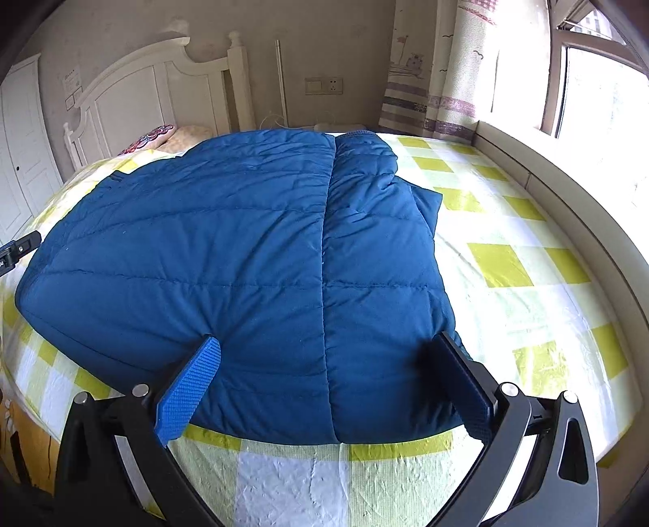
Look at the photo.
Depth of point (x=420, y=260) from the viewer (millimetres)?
129 millimetres.
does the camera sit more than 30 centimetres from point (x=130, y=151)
Yes.
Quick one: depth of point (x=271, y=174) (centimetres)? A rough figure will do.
17 centimetres.
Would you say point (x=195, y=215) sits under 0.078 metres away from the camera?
No.
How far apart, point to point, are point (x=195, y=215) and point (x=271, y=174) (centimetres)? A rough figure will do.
6 centimetres.
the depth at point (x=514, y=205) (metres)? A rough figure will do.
0.26 metres.
